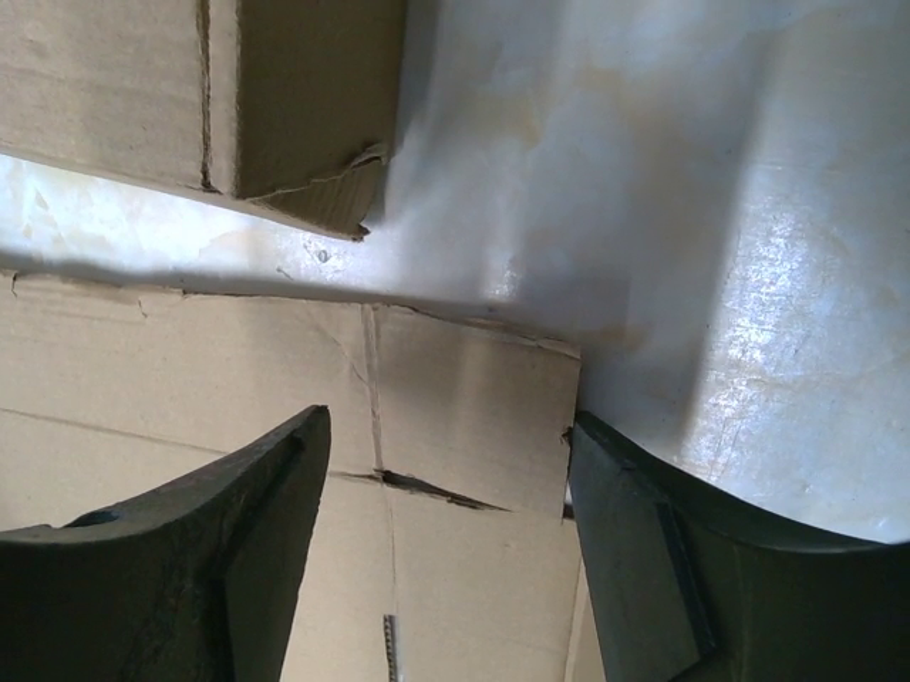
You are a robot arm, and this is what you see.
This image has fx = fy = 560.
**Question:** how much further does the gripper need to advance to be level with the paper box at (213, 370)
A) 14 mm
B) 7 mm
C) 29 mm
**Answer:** C) 29 mm

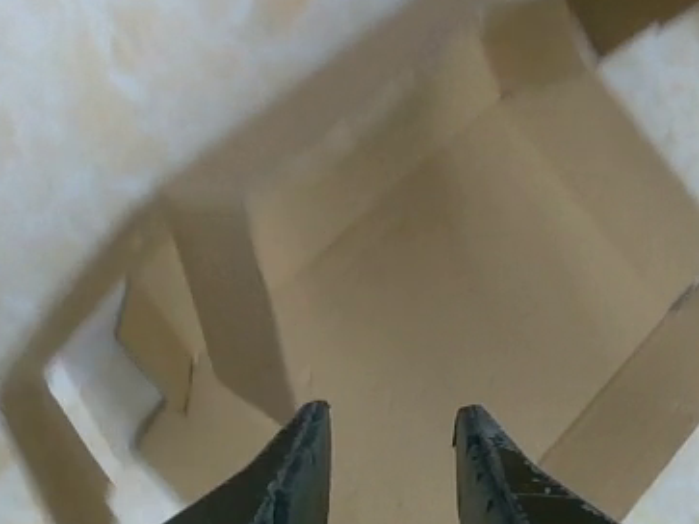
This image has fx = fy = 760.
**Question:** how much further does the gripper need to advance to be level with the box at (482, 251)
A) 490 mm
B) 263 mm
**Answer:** B) 263 mm

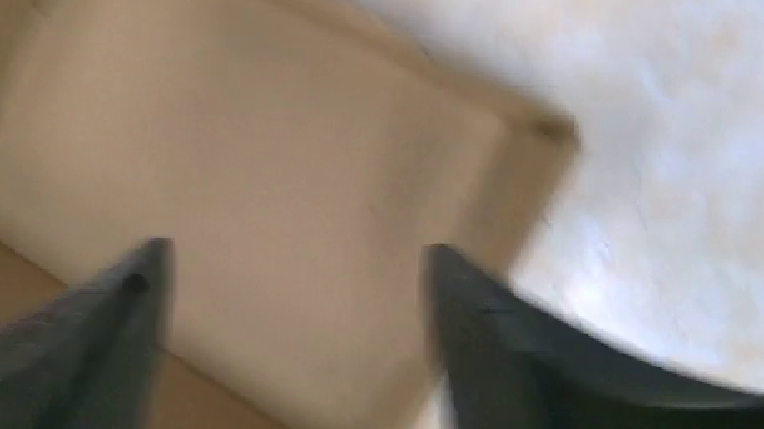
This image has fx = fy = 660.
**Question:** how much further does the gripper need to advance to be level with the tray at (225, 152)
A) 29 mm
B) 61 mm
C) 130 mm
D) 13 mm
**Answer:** C) 130 mm

